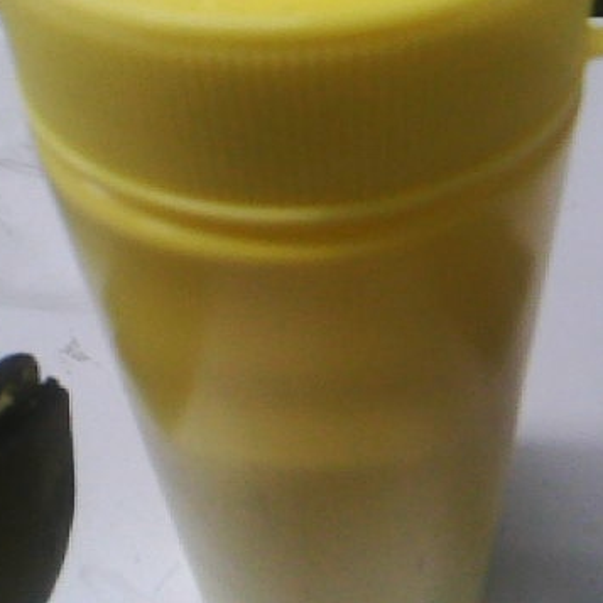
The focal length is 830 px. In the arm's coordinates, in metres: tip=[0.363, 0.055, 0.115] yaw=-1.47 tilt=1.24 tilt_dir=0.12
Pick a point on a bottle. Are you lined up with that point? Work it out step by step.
Bottle: pixel (311, 200)
Where the gripper would land if lowered straight down: (342, 407)
Error right in the picture ~ 0.000 m
Error up in the picture ~ -0.012 m (as if seen from straight overhead; perspective puts the point's pixel above the landing spot)
Picture right, in the arm's axes = (cos(yaw), sin(yaw)) = (cos(-1.47), sin(-1.47)) = (0.101, -0.995)
Picture up, in the arm's axes = (-sin(yaw), cos(yaw)) = (0.995, 0.101)
Move = error right * picture right + error up * picture up = 0.000 * (0.101, -0.995) + (-0.012) * (0.995, 0.101) = (-0.012, -0.001) m
Goal = tip + move = (0.363, 0.055) + (-0.012, -0.001) = (0.351, 0.054) m
Distance to move = sqrt((-0.012)**2 + (-0.001)**2) = 0.012 m
Lined up (within 0.02 m)? 0.012 < 0.02, so yes
